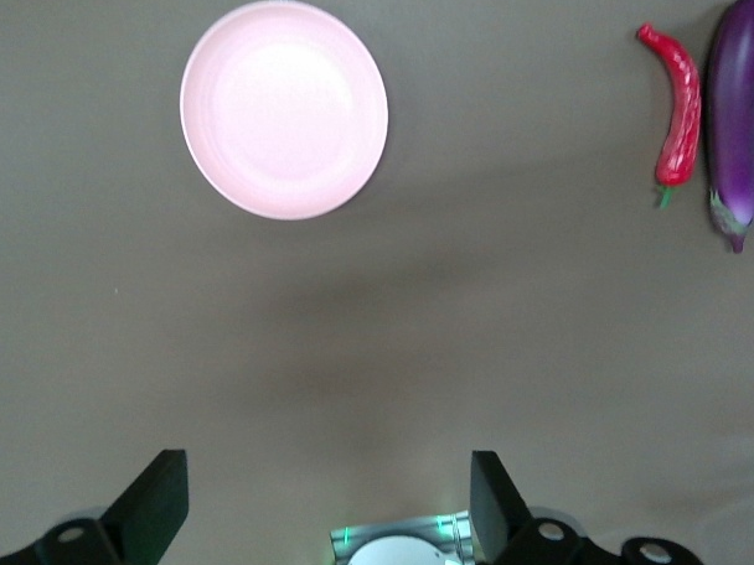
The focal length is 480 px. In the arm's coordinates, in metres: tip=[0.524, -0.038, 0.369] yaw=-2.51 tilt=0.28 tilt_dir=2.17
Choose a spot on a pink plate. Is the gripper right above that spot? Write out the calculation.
Pink plate: at (284, 100)
Going straight down, the gripper lands at: (353, 211)
Offset right in the image: about -0.065 m
Offset up in the image: about 0.113 m
Image right, in the arm's axes = (cos(yaw), sin(yaw)) = (cos(-2.51), sin(-2.51)) = (-0.807, -0.590)
Image up, in the arm's axes = (-sin(yaw), cos(yaw)) = (0.590, -0.807)
Move = offset right * image right + offset up * image up = -0.065 * (-0.807, -0.590) + 0.113 * (0.590, -0.807) = (0.119, -0.053) m
Target = tip + move = (0.524, -0.038) + (0.119, -0.053) = (0.643, -0.091) m
Distance to move = sqrt(0.119^2 + (-0.053)^2) = 0.130 m
Lined up (within 0.02 m)? 0.130 >= 0.02, so no
